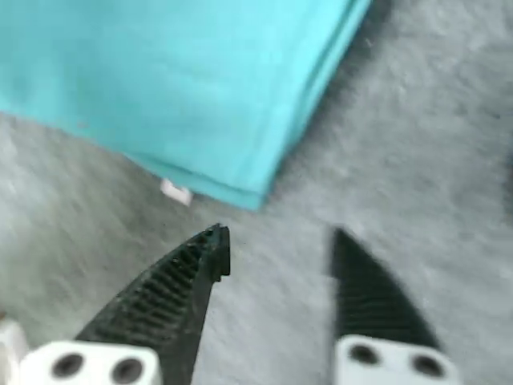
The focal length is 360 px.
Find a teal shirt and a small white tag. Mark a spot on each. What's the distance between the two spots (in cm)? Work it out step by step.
Teal shirt: pixel (161, 72), depth: about 17.8 cm
Small white tag: pixel (175, 192), depth: about 19.3 cm
Difference in the image plane: about 5.8 cm
Depth difference = 19.3 - 17.8 = 1.5 cm
Distance = sqrt(difference in the image plane^2 + depth difference^2) = sqrt(5.8^2 + 1.5^2) = 6.0 cm
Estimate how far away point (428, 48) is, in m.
0.16
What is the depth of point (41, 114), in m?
0.19
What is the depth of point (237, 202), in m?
0.19
